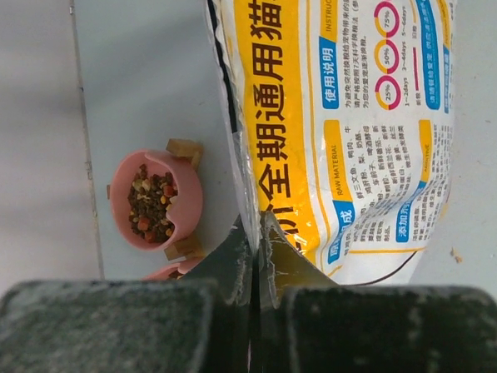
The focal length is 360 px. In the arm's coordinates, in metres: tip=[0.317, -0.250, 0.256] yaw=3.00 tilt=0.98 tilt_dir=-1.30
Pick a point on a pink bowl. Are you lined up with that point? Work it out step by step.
Pink bowl: at (162, 162)
Spot straight below the gripper: (386, 189)
Offset right in the image: about -0.234 m
Offset up in the image: about 0.030 m
Image right, in the arm's axes = (cos(yaw), sin(yaw)) = (cos(3.00), sin(3.00)) = (-0.990, 0.141)
Image up, in the arm's axes = (-sin(yaw), cos(yaw)) = (-0.141, -0.990)
Move = offset right * image right + offset up * image up = -0.234 * (-0.990, 0.141) + 0.030 * (-0.141, -0.990) = (0.227, -0.063) m
Goal = tip + move = (0.317, -0.250) + (0.227, -0.063) = (0.544, -0.313) m
Distance to move = sqrt(0.227^2 + (-0.063)^2) = 0.236 m
Lined up (within 0.02 m)? 0.236 >= 0.02, so no
